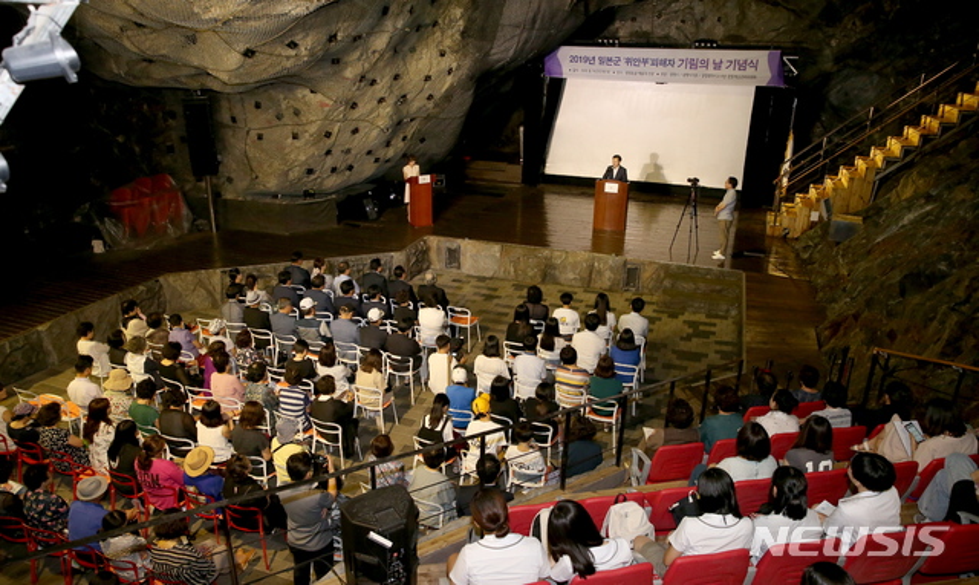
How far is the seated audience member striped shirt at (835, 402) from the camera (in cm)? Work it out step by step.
Edge pixels: (833, 381), (833, 427)
Physical span ≈ 33.7 cm
Span in pixels = 427 − 381 = 46 px
Focal length ≈ 730 px
Distance from the camera = focal length × physical span ÷ span in pixels = 730 × 33.7 ÷ 46 = 534.8 cm
